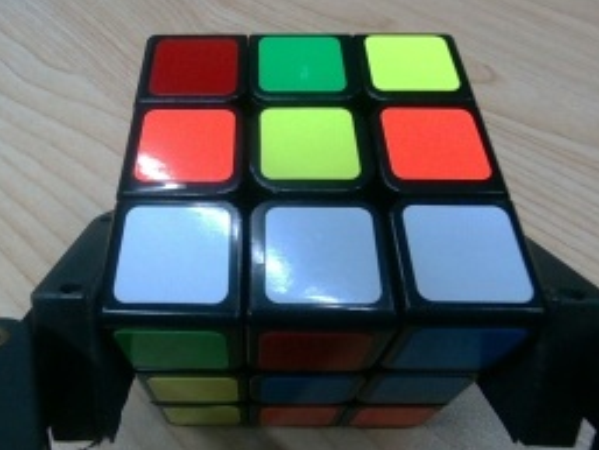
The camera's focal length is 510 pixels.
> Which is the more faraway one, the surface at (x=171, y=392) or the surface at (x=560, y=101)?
The surface at (x=560, y=101).
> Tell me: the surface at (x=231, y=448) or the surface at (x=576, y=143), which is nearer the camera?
The surface at (x=231, y=448).
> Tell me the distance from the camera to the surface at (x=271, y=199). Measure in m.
0.063m.
